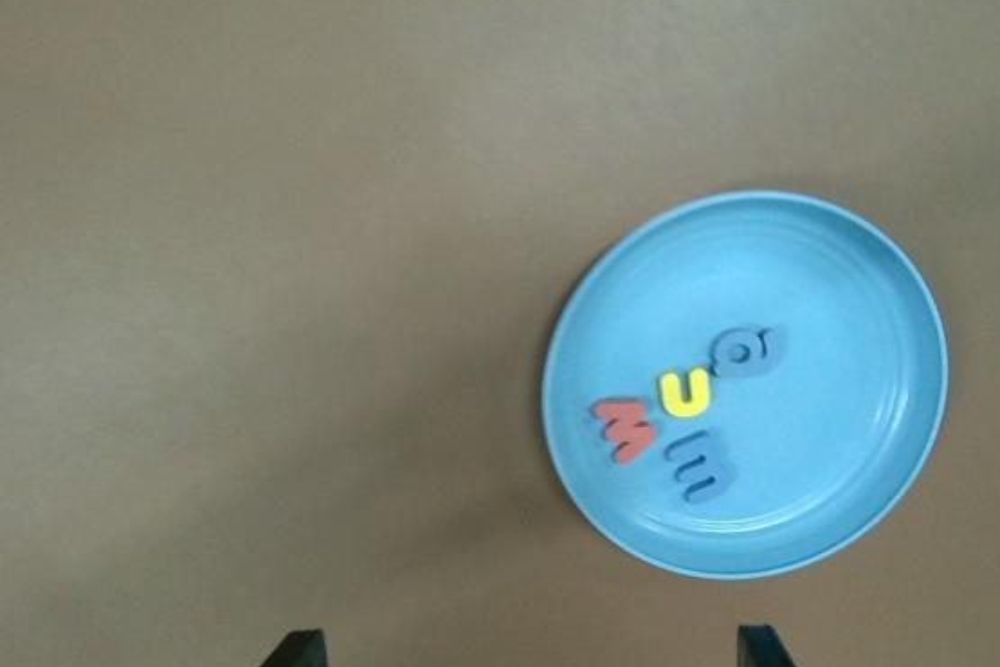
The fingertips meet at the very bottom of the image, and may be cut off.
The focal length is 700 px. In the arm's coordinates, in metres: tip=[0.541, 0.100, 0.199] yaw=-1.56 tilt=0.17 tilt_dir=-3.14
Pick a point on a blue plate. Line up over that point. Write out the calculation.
Blue plate: pixel (786, 327)
Where the gripper would land: (554, 398)
Error right in the picture ≈ 0.117 m
Error up in the picture ≈ 0.030 m
Picture right, in the arm's axes = (cos(yaw), sin(yaw)) = (cos(-1.56), sin(-1.56)) = (0.011, -1.000)
Picture up, in the arm's axes = (-sin(yaw), cos(yaw)) = (1.000, 0.011)
Move = error right × picture right + error up × picture up = 0.117 × (0.011, -1.000) + 0.030 × (1.000, 0.011) = (0.031, -0.117) m
Target = tip + move = (0.541, 0.100) + (0.031, -0.117) = (0.572, -0.017) m
Distance to move = √(0.031² + (-0.117)²) = 0.121 m
Lined up already (within 0.02 m)? 0.121 ≥ 0.02, so no
